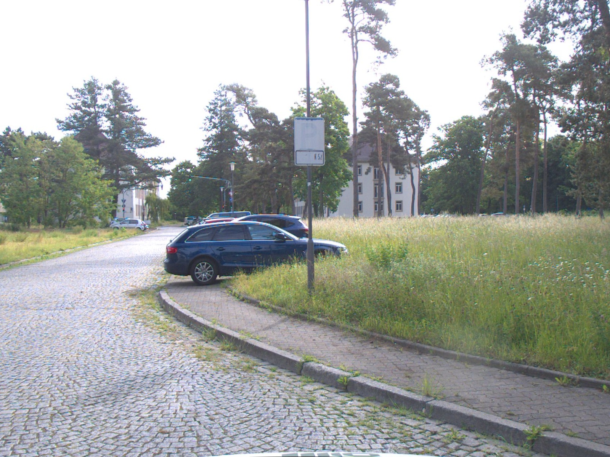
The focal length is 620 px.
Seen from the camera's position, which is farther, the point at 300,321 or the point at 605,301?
the point at 300,321

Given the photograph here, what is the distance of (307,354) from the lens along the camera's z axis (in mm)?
6853

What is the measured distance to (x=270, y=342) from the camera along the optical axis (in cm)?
742

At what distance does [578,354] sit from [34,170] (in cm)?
6642

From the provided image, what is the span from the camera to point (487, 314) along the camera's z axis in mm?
7096

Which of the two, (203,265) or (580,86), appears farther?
(580,86)

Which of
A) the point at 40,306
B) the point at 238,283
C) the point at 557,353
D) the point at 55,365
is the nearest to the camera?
the point at 557,353

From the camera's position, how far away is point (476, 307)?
752cm

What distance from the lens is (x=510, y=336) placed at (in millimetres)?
6654

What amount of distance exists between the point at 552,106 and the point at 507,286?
6895cm

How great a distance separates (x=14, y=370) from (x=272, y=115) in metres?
68.2

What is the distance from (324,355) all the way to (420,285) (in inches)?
98.2

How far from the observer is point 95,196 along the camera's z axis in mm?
67530

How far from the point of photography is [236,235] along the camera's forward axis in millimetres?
14706

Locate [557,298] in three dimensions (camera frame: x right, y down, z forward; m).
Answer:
(2.86, 0.75, 7.00)

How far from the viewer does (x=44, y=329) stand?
872cm

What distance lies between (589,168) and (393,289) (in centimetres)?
2491

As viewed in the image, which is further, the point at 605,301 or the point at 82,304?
the point at 82,304

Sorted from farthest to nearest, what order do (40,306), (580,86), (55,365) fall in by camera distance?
(580,86) → (40,306) → (55,365)

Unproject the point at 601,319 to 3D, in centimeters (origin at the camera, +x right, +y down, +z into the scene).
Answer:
(286, 84, 599)

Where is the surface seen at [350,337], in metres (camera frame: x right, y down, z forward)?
(0.57, 1.30, 7.66)

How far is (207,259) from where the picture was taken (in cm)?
1465

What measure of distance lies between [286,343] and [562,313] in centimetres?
312
